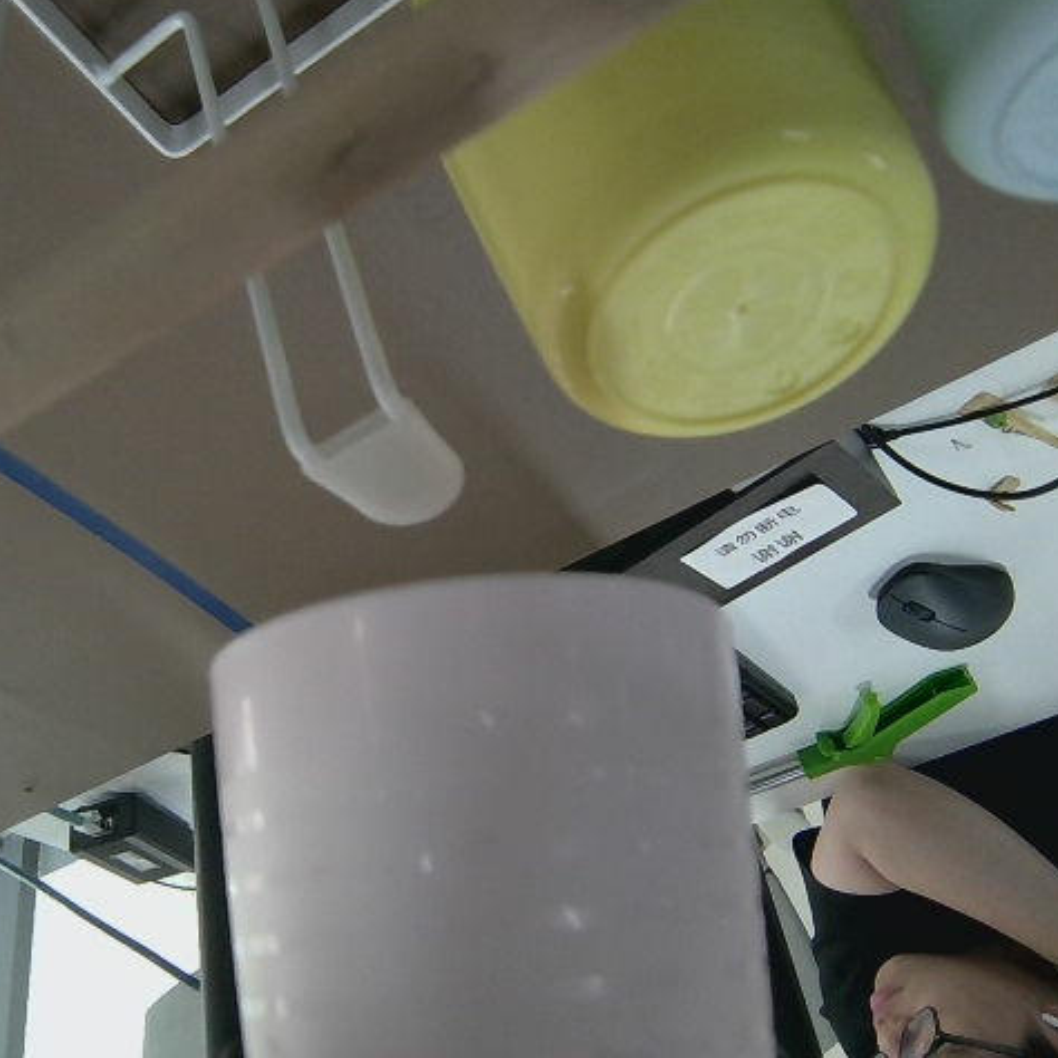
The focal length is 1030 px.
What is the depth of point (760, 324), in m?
0.148
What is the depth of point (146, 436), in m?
0.367
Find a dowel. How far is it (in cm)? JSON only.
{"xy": [213, 231], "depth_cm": 10.5}
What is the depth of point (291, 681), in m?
0.102
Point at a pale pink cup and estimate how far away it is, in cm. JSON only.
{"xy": [478, 835], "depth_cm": 9.3}
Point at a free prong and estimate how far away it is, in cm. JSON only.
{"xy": [364, 456], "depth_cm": 15.9}
